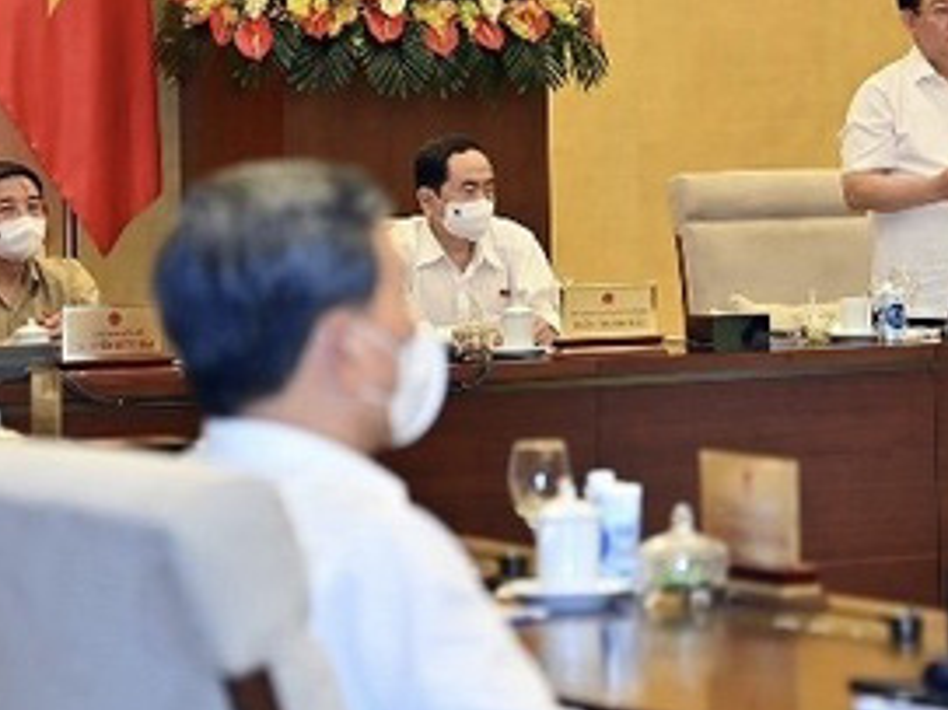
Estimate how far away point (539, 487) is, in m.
4.172
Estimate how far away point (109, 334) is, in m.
6.750
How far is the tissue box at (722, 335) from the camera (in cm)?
730.5
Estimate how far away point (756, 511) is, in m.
4.027
